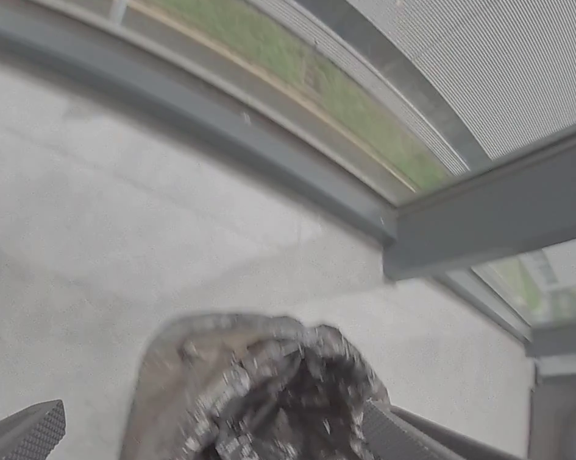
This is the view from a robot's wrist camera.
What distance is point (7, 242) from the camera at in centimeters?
28.2 cm
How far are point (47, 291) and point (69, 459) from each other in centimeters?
20.9 cm
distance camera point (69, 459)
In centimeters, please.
25.4 cm
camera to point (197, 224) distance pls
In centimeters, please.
46.9 cm
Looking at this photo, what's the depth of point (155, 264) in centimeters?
40.5 cm
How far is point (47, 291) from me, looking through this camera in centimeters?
30.1 cm
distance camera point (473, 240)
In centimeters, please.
60.6 cm
